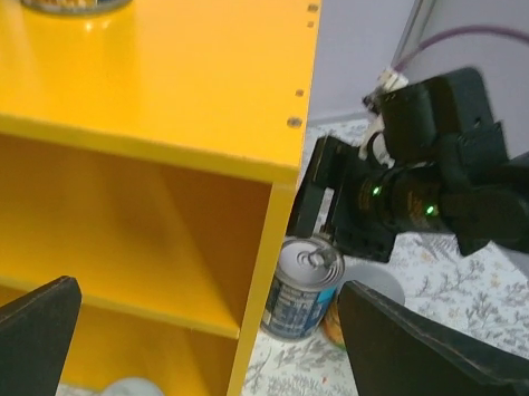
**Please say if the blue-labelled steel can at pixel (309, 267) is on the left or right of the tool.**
right

